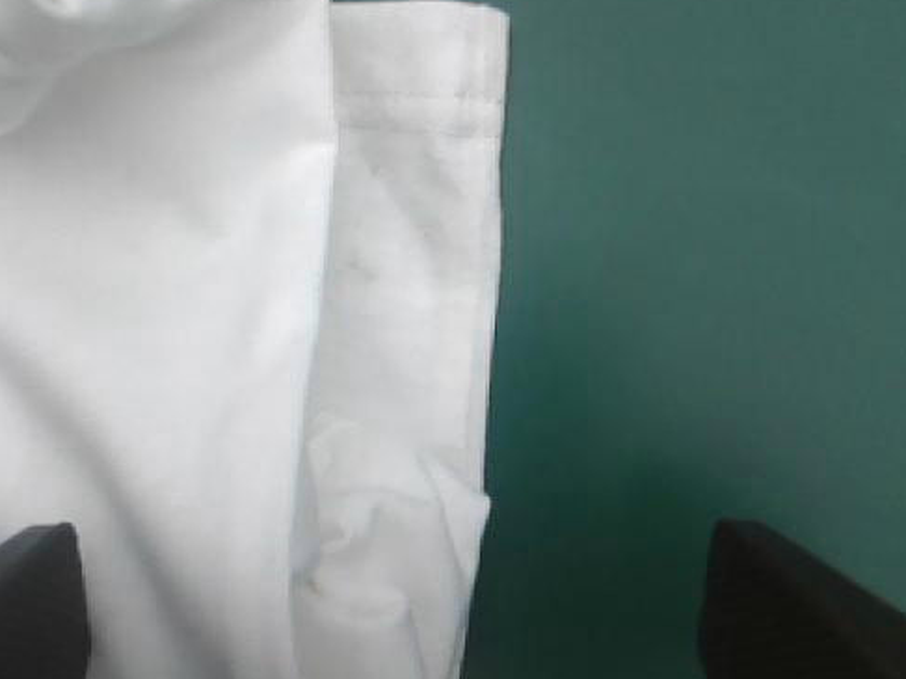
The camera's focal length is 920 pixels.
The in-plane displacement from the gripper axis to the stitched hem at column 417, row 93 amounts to 1 centimetre right and 6 centimetres up.
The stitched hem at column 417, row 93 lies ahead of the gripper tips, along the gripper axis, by 7 centimetres.
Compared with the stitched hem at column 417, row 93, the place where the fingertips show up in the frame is lower.
